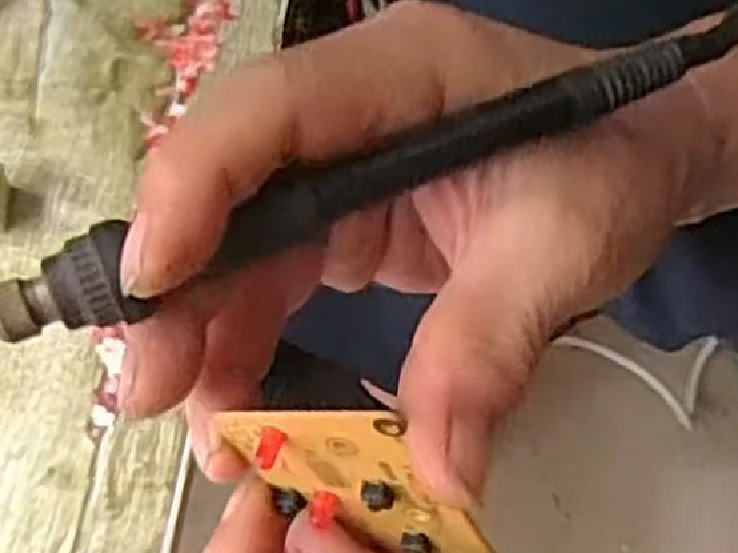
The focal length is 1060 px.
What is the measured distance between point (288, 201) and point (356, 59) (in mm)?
32

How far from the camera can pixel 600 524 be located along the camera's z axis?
83.4 cm

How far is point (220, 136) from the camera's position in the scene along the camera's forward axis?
0.658ft

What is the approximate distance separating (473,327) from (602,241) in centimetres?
3.6

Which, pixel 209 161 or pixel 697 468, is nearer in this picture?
pixel 209 161

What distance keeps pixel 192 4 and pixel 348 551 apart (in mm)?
248

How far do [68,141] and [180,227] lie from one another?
210 millimetres

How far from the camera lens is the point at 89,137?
0.389 m

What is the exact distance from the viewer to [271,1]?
42.1cm

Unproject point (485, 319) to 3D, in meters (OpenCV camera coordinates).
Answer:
(0.024, 0.009, 0.224)

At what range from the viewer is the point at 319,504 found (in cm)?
24.7

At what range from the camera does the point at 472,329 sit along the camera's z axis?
0.730ft

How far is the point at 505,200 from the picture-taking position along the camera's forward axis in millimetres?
235

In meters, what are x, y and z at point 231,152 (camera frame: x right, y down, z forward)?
(-0.026, -0.023, 0.201)

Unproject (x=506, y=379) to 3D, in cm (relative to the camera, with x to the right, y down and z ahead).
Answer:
(2.8, 2.1, 22.1)

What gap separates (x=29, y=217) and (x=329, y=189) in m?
0.191

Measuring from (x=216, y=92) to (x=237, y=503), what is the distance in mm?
99

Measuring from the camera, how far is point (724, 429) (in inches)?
33.47

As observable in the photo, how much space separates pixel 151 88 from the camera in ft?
1.318
